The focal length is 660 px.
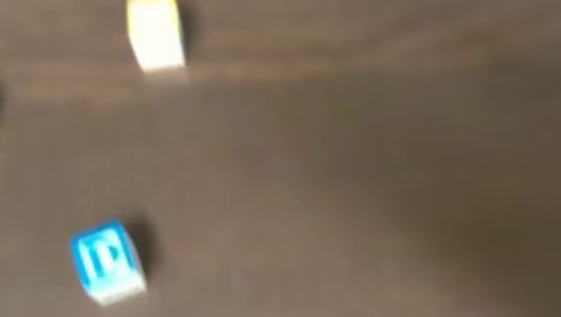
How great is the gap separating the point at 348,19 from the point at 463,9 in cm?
7.2

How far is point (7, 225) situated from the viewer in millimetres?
382

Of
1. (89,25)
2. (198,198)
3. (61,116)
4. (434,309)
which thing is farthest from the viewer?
(89,25)

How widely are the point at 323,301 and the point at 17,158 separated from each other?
210 millimetres

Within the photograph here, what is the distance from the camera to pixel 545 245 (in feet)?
1.224

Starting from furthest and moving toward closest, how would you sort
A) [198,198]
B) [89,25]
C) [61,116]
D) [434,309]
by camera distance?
[89,25] > [61,116] > [198,198] > [434,309]

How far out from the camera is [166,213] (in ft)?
1.260

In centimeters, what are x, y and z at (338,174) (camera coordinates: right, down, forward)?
(3.3, 1.0, 39.3)

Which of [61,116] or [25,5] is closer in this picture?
[61,116]

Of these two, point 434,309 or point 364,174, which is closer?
point 434,309

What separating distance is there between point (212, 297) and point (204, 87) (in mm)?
136

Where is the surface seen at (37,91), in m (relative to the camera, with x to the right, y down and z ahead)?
(-0.160, -0.044, 0.422)

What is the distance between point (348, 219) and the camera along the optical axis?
1.251 ft

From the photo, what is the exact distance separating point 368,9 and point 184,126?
0.463ft

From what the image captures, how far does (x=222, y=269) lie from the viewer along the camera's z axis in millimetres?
369

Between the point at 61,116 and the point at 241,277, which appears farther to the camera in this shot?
the point at 61,116

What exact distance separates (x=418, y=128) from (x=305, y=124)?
0.067m

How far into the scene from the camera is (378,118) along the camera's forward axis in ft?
1.341

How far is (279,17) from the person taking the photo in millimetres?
441

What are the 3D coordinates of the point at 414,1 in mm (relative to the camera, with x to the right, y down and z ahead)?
(84, -99, 444)

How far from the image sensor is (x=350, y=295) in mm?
362

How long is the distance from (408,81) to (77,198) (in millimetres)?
214

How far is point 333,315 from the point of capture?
0.357m
